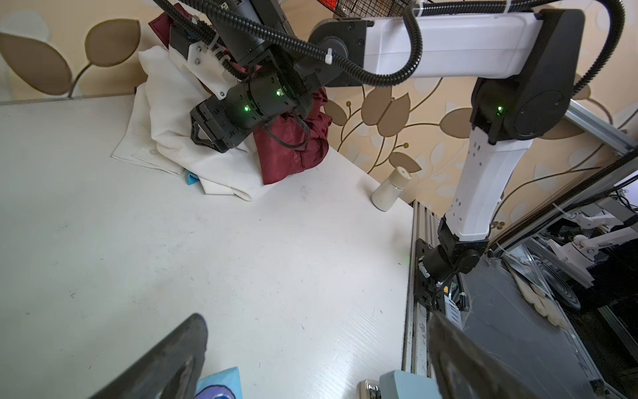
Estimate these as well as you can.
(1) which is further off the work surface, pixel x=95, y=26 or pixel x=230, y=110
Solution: pixel x=230, y=110
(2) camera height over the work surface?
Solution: about 0.309 m
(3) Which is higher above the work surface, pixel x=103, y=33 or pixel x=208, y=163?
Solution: pixel x=103, y=33
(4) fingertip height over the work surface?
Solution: about 0.220 m
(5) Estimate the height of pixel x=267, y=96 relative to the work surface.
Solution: about 0.199 m
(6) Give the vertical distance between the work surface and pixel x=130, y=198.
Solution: about 0.000 m
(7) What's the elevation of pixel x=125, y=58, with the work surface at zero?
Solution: about 0.056 m
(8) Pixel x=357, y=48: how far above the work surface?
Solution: about 0.293 m
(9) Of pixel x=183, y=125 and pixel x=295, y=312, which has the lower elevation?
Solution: pixel x=295, y=312
